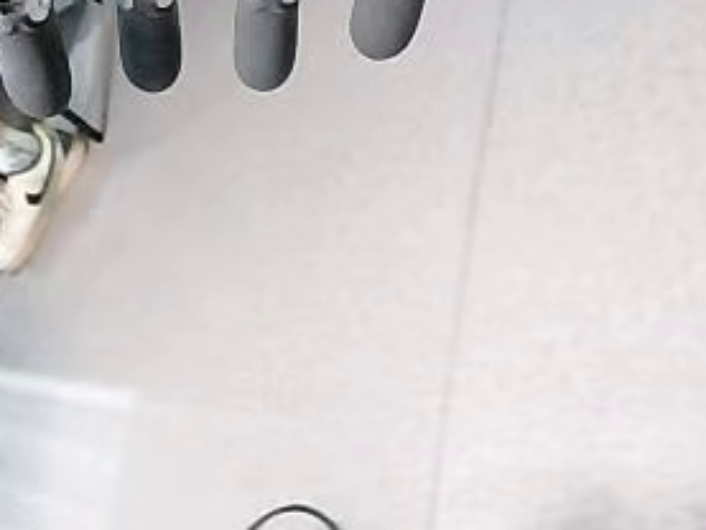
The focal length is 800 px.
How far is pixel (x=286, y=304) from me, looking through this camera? Around 32.1 in.
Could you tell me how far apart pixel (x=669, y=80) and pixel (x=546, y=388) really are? Around 9.8 in.
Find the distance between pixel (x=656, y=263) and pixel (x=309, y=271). Around 12.8 in.
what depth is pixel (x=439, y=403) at Around 26.0 in.
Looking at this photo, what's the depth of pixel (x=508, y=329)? Around 25.6 in.
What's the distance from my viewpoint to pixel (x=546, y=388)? Around 24.1 in.
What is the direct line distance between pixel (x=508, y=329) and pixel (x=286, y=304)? Around 9.7 in.
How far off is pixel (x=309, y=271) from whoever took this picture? Around 32.0 in.
